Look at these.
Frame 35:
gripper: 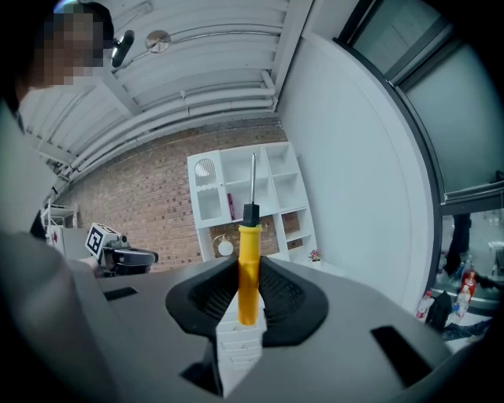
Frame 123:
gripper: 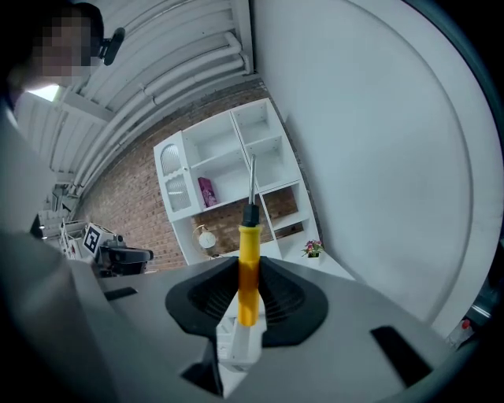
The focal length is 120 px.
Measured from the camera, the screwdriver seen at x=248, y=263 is 0.10 metres away.
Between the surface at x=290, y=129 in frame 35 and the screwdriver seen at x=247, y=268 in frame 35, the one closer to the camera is the screwdriver seen at x=247, y=268 in frame 35.
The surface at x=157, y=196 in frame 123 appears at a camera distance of 1.17 metres.
